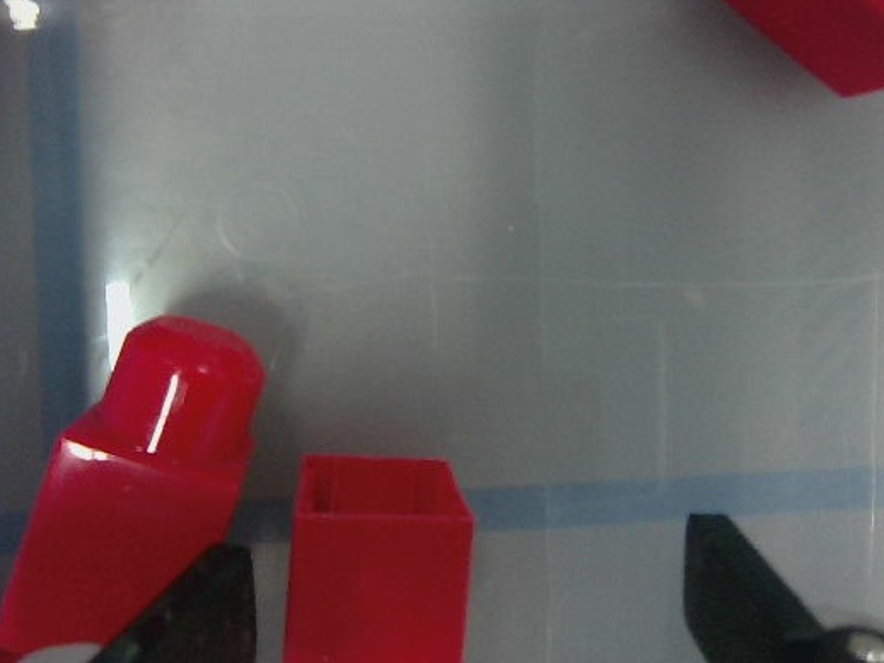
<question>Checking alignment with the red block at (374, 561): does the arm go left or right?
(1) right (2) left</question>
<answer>(2)</answer>
